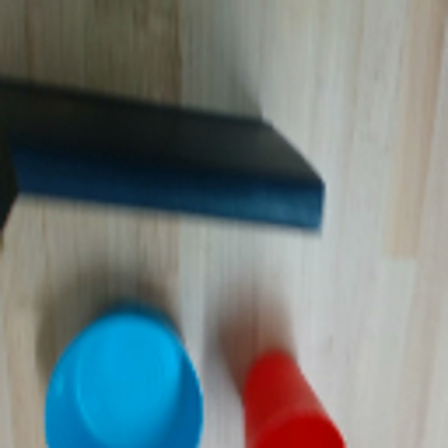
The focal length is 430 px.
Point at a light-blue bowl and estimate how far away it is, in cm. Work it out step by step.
Pixel: (124, 390)
Edges: (50, 379), (197, 379)
Size in the image = 197 - 50 = 147 px
Real size: about 11.1 cm
Depth = focal length * real size / size in the image = 430 * 11.1 / 147 = 32.5 cm
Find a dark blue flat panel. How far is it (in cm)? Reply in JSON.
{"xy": [166, 166], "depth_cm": 19.6}
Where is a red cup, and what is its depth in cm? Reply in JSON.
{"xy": [288, 407], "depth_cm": 29.2}
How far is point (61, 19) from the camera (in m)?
0.303
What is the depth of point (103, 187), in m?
0.190
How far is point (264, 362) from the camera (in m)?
0.353
